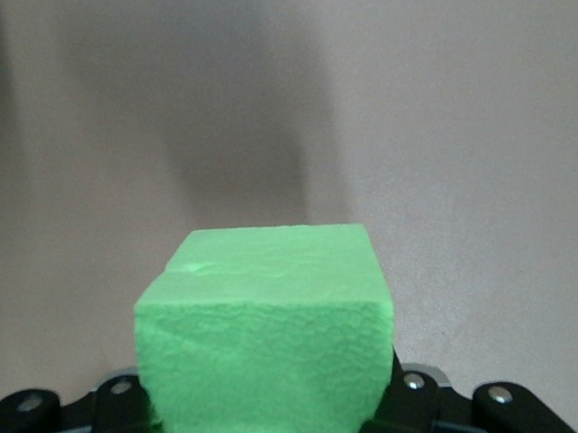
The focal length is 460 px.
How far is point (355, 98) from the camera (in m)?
0.259
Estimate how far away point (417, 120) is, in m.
0.259
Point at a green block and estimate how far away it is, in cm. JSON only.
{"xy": [263, 325], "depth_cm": 10.8}
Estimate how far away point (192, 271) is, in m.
0.124
